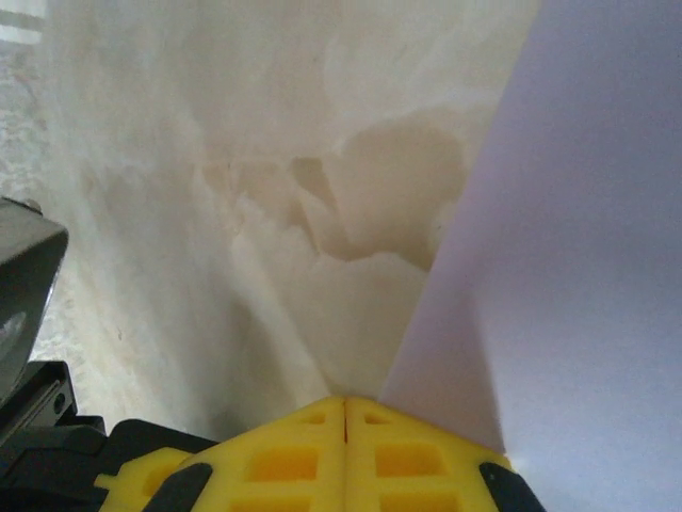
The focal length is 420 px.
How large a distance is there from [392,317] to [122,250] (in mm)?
130

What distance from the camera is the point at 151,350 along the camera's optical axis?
16.6 centimetres

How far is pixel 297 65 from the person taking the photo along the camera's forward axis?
0.085 m

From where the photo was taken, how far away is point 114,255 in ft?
0.565

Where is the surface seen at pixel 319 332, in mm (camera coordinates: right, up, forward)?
(-5, -16, 96)

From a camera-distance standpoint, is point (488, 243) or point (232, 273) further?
point (232, 273)

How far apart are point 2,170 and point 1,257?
0.284 metres

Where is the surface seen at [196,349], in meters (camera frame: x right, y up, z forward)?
(-0.048, -0.030, 0.139)

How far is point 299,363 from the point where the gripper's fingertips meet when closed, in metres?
0.018

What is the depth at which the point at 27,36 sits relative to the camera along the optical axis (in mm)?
191

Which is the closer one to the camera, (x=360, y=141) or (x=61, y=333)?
(x=360, y=141)

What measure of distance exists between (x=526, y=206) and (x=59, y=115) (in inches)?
8.01

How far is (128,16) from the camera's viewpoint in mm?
126

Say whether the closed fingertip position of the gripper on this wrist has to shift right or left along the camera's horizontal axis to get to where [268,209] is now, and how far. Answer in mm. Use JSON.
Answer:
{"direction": "left", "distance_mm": 18}

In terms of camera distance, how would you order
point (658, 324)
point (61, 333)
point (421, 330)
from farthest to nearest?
point (61, 333)
point (421, 330)
point (658, 324)

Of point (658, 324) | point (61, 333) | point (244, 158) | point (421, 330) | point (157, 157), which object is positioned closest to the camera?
point (658, 324)

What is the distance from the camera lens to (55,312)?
25.7 cm

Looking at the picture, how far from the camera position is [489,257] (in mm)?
66

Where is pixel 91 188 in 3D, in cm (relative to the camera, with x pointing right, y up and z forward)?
(-10.6, 3.1, 17.5)

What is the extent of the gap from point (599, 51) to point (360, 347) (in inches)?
2.53

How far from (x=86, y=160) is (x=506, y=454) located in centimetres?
18.3

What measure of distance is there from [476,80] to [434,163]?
0.045 feet

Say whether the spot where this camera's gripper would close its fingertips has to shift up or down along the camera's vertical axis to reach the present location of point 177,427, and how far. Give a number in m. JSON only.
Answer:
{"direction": "down", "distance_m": 0.030}

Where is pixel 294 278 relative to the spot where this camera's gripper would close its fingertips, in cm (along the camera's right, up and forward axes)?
(-1.2, 3.1, 0.5)

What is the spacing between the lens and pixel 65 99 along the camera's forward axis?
0.573ft

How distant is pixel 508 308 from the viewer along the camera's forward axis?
66mm
